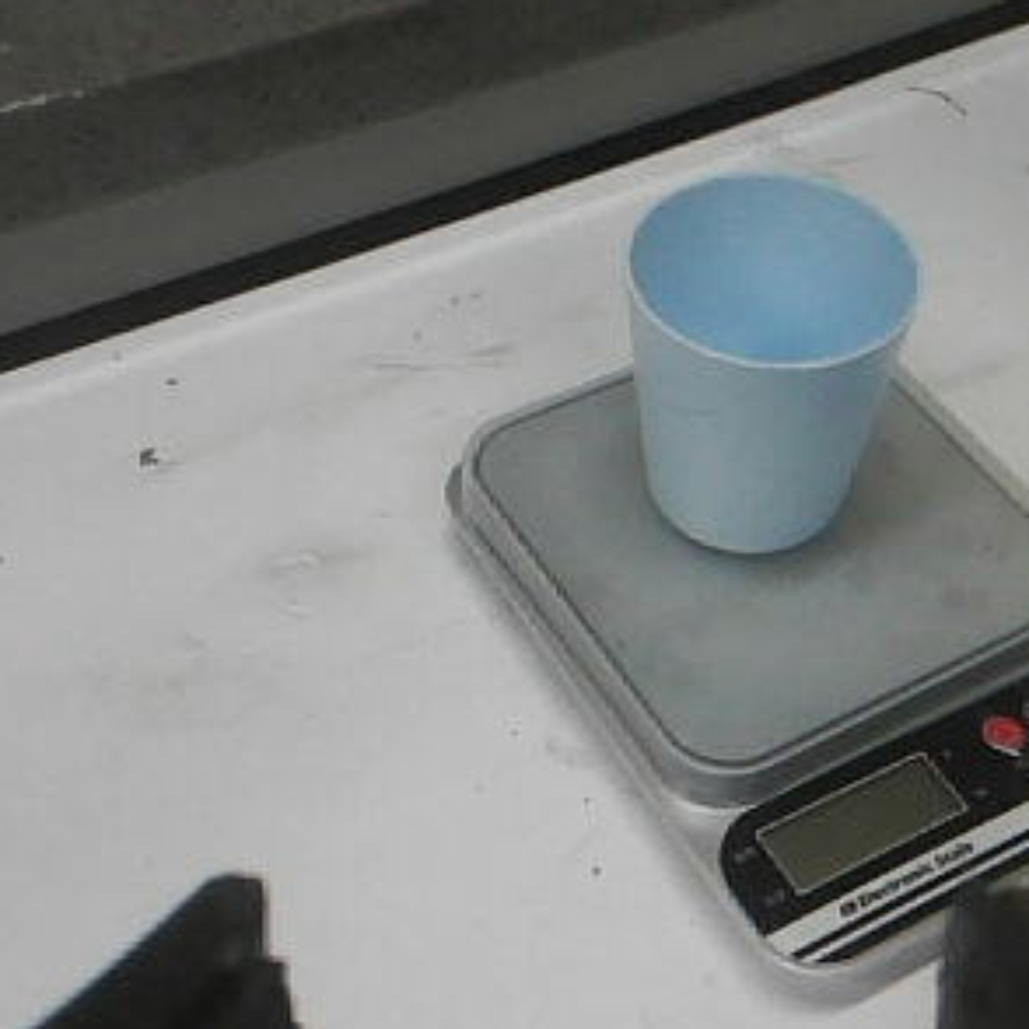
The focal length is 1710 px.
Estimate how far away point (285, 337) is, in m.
0.588
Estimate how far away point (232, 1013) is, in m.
0.101
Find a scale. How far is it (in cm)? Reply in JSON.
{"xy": [880, 719], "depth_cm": 45.1}
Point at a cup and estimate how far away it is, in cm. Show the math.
Location: (768, 285)
Opposite edges: (775, 176), (775, 551)
Size in pixels = 551 - 176 = 375 px
Physical size ≈ 10.0 cm
Depth = focal length * physical size / size in pixels = 1710 * 10.0 / 375 = 45.6 cm
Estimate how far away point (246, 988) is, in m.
0.104
